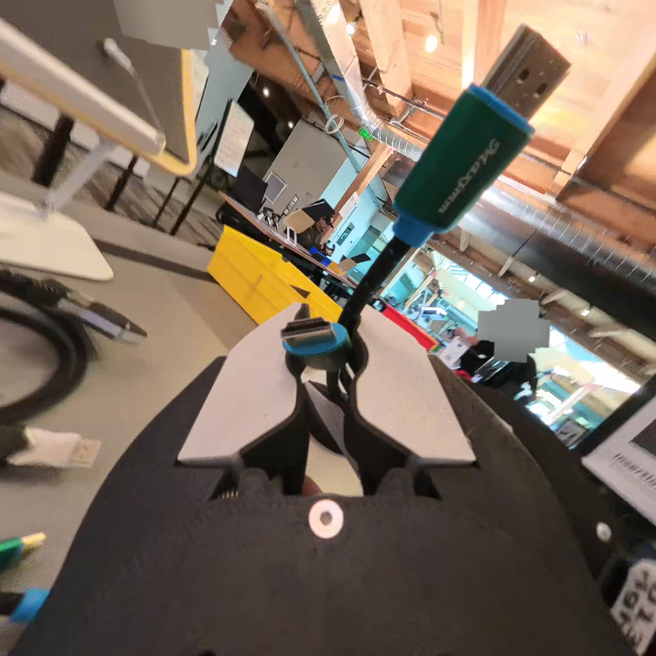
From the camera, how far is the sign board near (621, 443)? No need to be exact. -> ~48 centimeters
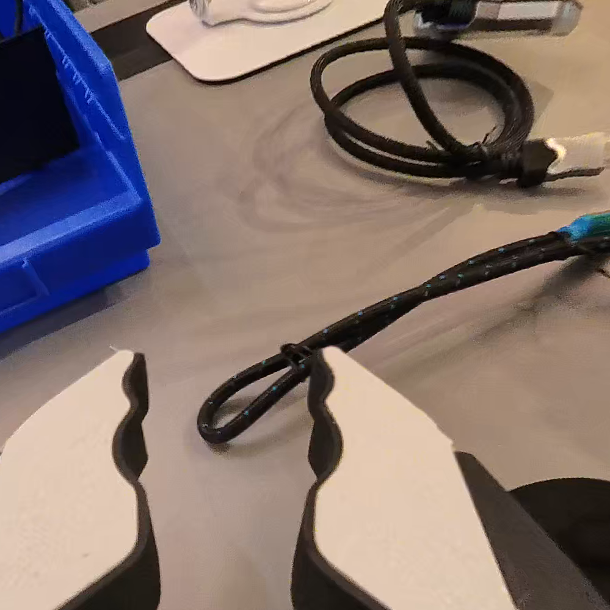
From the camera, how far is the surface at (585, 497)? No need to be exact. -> ~17 centimeters
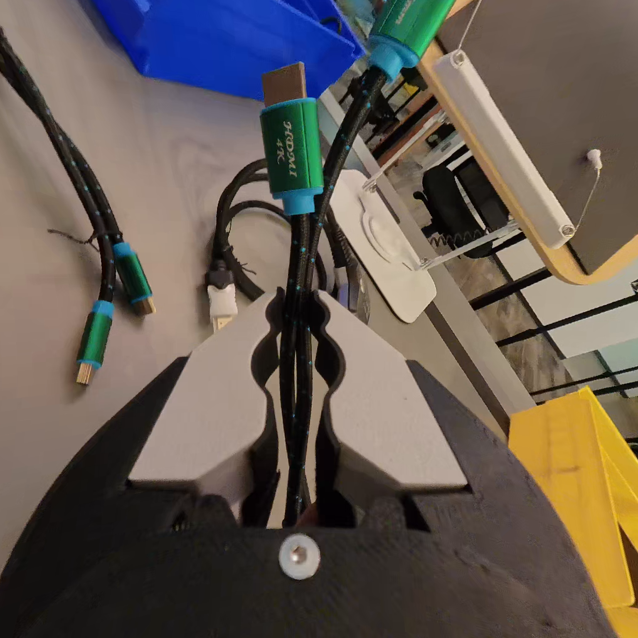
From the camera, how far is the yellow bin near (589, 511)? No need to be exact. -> ~32 centimeters
